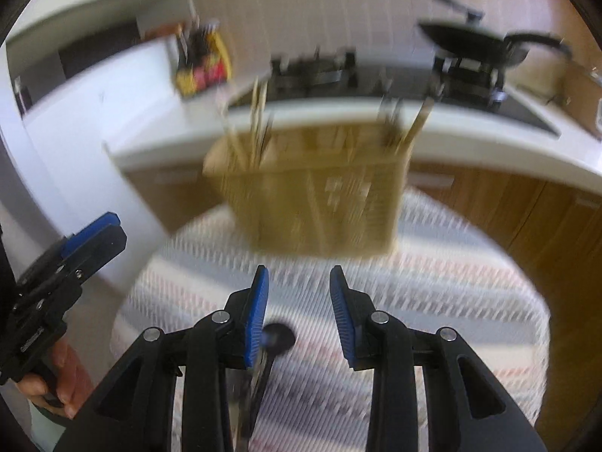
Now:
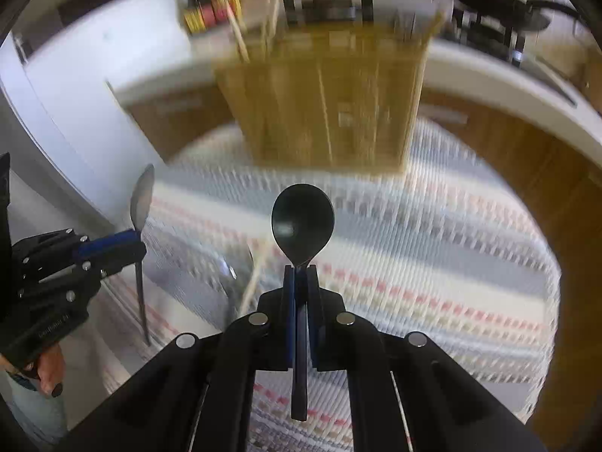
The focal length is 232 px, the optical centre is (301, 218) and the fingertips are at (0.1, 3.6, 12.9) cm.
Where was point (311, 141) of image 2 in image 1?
[303, 234]
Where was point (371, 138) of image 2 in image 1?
[358, 229]
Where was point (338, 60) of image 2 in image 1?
[323, 168]
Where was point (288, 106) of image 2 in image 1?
[281, 204]
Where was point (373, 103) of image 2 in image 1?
[360, 199]
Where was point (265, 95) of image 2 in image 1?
[259, 196]
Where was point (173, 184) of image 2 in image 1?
[174, 261]
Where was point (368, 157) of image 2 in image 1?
[357, 244]
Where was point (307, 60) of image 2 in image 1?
[298, 170]
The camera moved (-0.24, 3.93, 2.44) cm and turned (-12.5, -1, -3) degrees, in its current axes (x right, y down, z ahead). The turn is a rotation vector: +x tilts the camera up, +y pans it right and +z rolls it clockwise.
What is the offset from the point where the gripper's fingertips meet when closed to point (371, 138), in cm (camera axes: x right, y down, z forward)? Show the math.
Match in image 1: (358, 229)
Lens distortion: too large to triangulate
Estimated depth ≈ 20.2 cm
Right of the camera ≈ 6.6 cm
Down from the camera ≈ -7.5 cm
Offset = (right, down, depth) - fingertips = (6.6, -7.5, 20.2) - (0.1, 3.6, 12.9) = (6.5, -11.1, 7.3) cm
Between the fingers? no
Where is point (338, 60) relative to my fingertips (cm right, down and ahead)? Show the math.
Match in image 1: (323, 168)
Lens distortion: too large to triangulate
Estimated depth ≈ 14.1 cm
Right of the camera ≈ 2.7 cm
Down from the camera ≈ -11.7 cm
Offset = (right, down, depth) - fingertips = (2.7, -11.7, 14.1) - (0.1, 3.6, 12.9) = (2.6, -15.3, 1.2) cm
Between the fingers? no
